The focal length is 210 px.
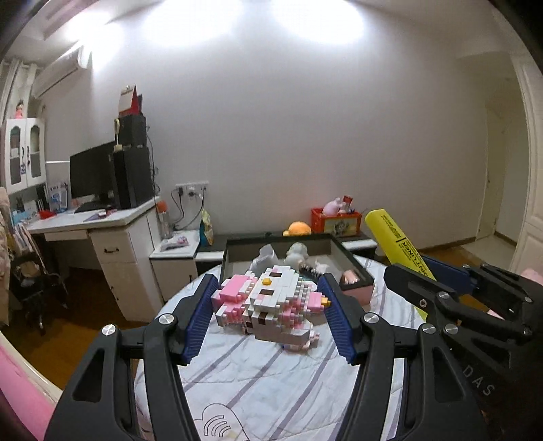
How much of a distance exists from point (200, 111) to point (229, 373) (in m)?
1.458

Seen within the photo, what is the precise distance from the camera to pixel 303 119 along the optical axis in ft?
4.352

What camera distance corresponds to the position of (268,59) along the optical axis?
1154 millimetres

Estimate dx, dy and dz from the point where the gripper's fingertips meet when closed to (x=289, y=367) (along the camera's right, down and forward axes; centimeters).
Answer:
(3.2, 16.5, 10.7)

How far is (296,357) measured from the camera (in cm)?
25.5

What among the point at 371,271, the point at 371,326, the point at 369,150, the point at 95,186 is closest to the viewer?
the point at 371,326

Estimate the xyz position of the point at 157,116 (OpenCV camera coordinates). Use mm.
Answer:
(-781, -763, 1204)

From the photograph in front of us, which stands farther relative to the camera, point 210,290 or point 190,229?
point 190,229

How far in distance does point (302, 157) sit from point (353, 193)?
1.642ft

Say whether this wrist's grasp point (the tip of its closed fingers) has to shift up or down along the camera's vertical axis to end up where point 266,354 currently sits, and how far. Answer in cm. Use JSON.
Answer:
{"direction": "down", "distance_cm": 15.6}

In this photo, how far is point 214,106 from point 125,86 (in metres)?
0.807

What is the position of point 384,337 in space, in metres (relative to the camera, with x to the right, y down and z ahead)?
(0.044, 0.043, 0.061)

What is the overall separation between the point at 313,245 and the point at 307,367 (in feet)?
1.136

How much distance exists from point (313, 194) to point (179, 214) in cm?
99.8

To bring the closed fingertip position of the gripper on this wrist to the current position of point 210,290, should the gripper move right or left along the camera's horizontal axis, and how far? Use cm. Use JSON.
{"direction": "left", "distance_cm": 2.9}

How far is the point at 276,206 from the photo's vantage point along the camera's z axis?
1.509m

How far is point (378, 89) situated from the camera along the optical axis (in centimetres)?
127.5

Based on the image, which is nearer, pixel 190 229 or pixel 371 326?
pixel 371 326

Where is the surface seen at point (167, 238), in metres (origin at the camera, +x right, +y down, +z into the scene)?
(-0.688, 0.106, 1.331)

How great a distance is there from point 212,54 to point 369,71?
4.055 feet

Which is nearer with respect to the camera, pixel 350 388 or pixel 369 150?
pixel 350 388

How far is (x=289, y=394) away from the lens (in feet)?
0.640

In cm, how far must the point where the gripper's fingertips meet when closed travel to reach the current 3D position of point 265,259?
24.3

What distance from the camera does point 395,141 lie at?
143.3 cm

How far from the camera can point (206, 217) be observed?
4.420 feet

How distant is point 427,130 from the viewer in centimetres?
141.2

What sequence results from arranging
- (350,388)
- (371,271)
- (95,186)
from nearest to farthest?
(350,388) < (371,271) < (95,186)
